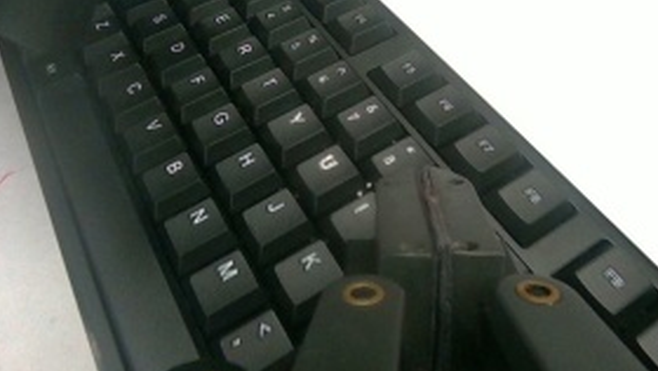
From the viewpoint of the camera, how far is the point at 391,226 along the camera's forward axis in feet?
0.272

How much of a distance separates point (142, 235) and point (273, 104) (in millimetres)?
54

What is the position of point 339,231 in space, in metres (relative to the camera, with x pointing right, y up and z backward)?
(0.003, -0.012, -0.132)

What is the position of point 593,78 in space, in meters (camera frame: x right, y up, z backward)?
(0.098, 0.040, -0.180)

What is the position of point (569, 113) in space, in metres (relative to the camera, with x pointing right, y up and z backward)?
(0.085, 0.025, -0.172)

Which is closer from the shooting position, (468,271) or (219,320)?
(468,271)

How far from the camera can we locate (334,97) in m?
0.157

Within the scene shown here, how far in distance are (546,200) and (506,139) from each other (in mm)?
21

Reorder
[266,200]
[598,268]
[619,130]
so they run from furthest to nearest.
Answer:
[619,130] → [266,200] → [598,268]

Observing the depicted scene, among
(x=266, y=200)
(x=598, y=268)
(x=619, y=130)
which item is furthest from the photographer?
(x=619, y=130)

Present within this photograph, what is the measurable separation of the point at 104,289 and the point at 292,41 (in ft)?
0.311

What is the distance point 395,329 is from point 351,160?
0.298 feet

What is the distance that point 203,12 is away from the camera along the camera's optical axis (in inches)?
7.39

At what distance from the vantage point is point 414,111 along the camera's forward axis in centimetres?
15.2

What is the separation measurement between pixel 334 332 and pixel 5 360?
125 millimetres

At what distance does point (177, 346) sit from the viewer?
0.123 m

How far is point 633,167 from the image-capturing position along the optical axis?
6.22 inches

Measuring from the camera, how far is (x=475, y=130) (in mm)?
144

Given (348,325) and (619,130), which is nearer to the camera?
(348,325)

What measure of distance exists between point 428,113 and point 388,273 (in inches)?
3.27

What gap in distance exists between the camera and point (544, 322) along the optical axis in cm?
6.0

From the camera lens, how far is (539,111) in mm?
174

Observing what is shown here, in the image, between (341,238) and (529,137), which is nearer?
(341,238)
